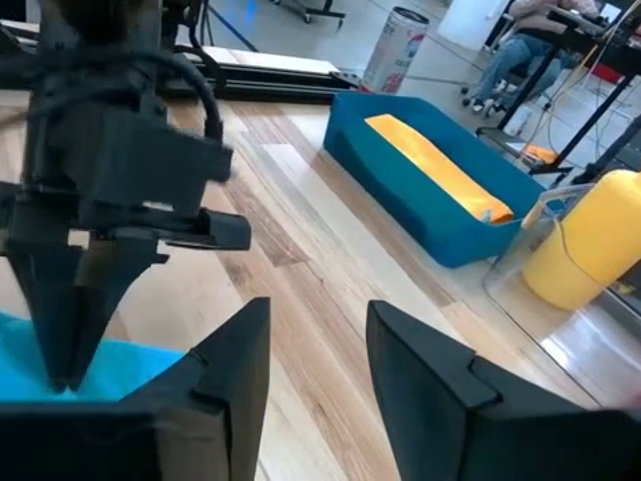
Measured in 3D, the distance from the point at (476, 417) to the point at (321, 414) is nine inches.
Relative to the camera, the point at (321, 414) sits at a depth of eleven inches.
Between the point at (226, 373) and the point at (606, 120), the one lying at greater depth is the point at (606, 120).
